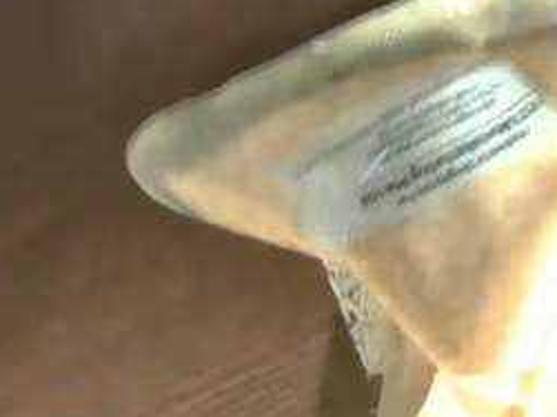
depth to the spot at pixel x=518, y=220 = 15.6 cm
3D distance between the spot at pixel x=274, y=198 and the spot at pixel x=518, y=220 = 6.0 cm
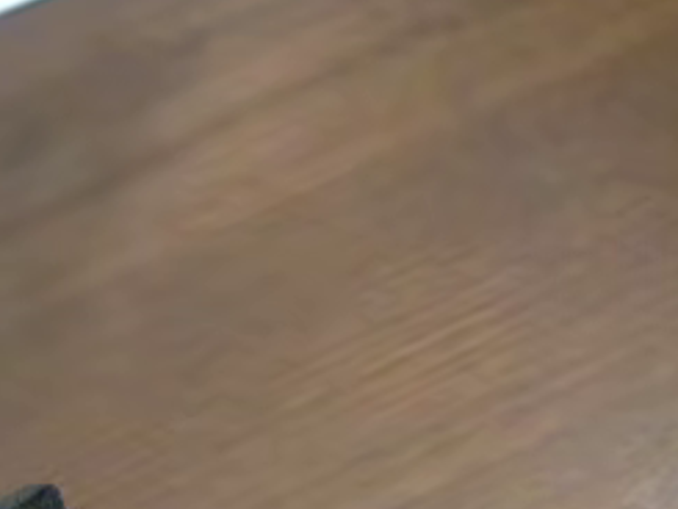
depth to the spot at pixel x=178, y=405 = 39.8 cm
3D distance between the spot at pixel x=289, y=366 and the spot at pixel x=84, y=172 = 13.1 cm
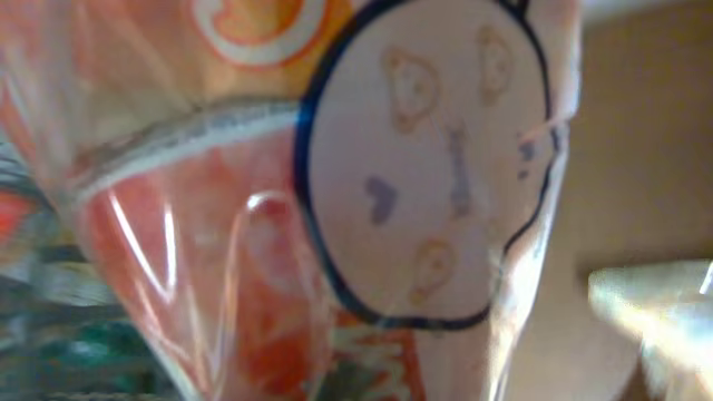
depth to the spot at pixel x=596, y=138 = 34.9 cm
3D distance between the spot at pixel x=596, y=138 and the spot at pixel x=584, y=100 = 4.1 cm
